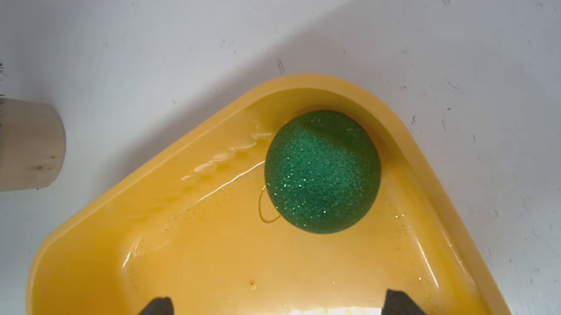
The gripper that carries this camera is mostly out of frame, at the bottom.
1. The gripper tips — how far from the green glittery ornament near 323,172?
63 mm
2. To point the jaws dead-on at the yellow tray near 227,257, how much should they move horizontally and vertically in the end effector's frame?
left 19 mm and down 68 mm
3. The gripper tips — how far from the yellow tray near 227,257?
111 mm
